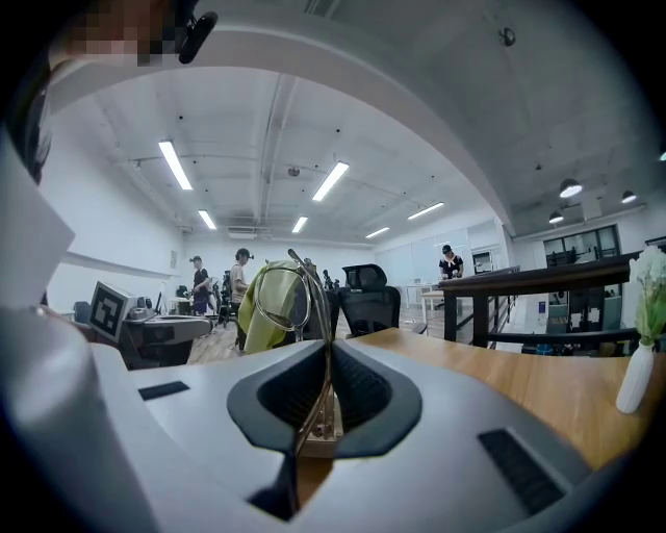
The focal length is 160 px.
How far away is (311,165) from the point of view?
3191 mm

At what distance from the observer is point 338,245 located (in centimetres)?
599.1

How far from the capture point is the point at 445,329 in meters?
0.63

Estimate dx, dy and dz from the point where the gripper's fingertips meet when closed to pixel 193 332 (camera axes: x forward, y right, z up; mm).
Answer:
(78, -208, -53)

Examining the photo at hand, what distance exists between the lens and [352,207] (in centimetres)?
511.9

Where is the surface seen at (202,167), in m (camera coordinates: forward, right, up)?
(2.453, -2.765, 2.067)

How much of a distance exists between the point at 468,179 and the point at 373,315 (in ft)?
6.76

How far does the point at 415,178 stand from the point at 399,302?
162.74 inches

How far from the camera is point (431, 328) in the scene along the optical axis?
2.74 meters

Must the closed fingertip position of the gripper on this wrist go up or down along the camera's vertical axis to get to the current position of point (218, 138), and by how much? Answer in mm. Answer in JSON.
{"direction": "up", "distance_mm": 2207}

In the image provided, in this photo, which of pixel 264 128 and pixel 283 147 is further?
pixel 283 147

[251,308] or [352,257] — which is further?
[352,257]

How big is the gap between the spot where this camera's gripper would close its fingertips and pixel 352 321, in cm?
117.0

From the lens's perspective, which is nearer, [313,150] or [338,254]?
[313,150]

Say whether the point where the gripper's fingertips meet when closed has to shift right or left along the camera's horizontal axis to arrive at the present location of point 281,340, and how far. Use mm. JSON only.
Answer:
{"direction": "left", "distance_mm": 232}

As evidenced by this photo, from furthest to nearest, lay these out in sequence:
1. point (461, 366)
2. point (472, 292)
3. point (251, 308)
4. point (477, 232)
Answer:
1. point (477, 232)
2. point (251, 308)
3. point (472, 292)
4. point (461, 366)

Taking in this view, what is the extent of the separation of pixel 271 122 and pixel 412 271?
5343 mm

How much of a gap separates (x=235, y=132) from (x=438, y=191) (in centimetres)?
522.4

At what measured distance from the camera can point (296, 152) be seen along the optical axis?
2783mm

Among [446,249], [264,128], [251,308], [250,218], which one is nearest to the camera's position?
[251,308]

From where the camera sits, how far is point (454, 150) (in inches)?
42.07

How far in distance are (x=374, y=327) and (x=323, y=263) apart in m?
4.68

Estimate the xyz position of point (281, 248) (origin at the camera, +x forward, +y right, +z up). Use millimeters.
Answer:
(5466, -1823, 566)

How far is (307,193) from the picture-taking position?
13.911ft

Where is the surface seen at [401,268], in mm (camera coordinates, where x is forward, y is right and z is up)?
(5286, 2428, -141)

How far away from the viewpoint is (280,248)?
17.886 feet

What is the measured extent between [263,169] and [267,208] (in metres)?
1.76
